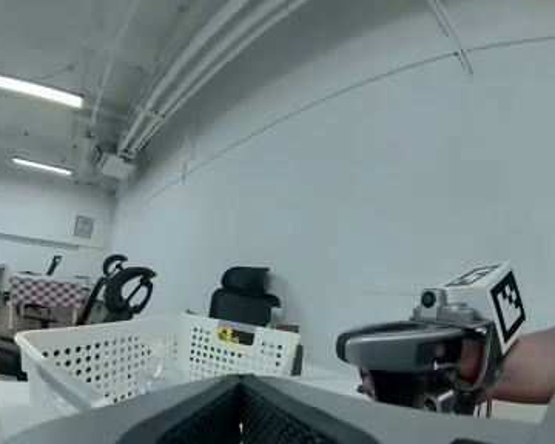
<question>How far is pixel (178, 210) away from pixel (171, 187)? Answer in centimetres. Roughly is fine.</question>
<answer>They're about 45 cm apart.</answer>
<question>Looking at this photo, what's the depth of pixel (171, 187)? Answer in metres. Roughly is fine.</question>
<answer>The camera is 2.70 m from pixel (171, 187).</answer>
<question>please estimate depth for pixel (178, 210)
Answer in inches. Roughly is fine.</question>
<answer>Close to 96 in.</answer>
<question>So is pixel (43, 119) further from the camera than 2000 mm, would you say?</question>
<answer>Yes</answer>
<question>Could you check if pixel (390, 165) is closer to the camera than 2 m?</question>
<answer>Yes</answer>
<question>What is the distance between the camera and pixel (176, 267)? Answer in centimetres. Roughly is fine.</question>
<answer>It's 220 cm away.</answer>
